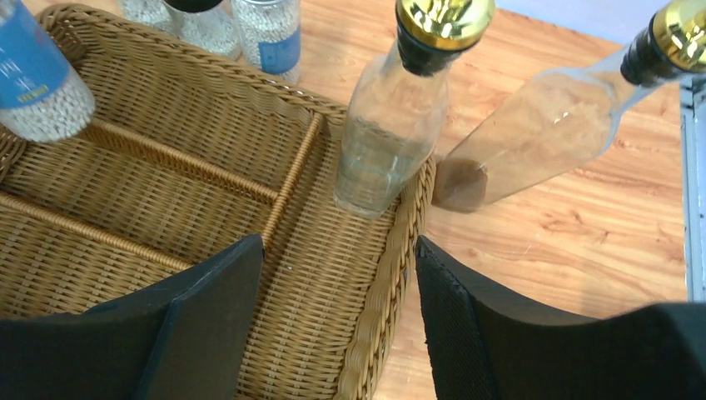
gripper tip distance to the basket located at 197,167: 21.6 cm
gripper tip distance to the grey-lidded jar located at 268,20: 23.0 cm
